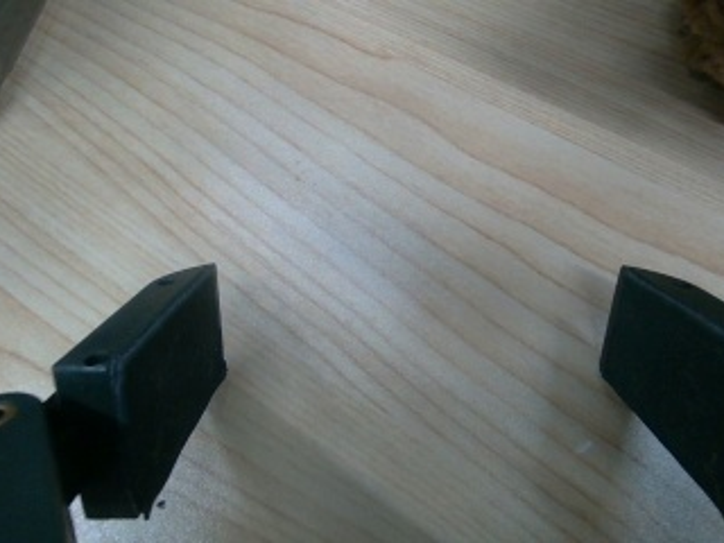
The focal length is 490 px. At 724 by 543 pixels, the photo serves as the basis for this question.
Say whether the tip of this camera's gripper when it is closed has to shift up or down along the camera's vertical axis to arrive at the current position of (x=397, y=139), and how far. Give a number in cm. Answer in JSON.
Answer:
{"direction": "up", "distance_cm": 4.2}

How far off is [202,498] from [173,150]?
90 millimetres

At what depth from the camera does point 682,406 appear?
71 mm

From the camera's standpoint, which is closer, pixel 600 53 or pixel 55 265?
pixel 55 265

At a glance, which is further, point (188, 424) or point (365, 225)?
point (365, 225)

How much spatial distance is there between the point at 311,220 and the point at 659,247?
0.083m

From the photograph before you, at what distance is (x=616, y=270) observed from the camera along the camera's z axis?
11.3cm

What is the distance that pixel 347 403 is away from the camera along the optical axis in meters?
0.102

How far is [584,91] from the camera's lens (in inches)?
5.45

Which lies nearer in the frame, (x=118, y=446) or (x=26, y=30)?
(x=118, y=446)

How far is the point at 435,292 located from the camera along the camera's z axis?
0.113 metres

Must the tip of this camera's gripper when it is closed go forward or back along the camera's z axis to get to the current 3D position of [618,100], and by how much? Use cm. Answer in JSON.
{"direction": "forward", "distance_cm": 2.4}

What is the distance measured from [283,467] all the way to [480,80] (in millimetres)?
116

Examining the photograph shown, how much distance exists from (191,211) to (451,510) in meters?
0.092

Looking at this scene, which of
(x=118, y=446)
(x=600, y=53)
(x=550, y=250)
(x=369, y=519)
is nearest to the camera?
(x=118, y=446)

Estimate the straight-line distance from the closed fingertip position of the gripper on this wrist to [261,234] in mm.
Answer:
39

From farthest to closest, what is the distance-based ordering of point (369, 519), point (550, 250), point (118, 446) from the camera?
point (550, 250)
point (369, 519)
point (118, 446)

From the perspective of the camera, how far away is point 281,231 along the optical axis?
0.122 meters

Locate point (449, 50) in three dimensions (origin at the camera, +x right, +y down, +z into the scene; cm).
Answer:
(2.7, -6.7, 14.9)

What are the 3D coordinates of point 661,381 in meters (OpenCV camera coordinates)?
(0.046, 0.017, 0.075)

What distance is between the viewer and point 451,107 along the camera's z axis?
0.138m

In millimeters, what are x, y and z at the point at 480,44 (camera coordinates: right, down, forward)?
(36, -70, 150)

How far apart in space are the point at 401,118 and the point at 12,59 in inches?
4.98

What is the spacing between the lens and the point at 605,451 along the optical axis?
0.095 metres

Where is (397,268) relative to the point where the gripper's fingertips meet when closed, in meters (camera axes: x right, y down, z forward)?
(-0.001, -0.007, 0.003)

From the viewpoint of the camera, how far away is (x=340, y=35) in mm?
155

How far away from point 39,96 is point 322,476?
0.458 ft
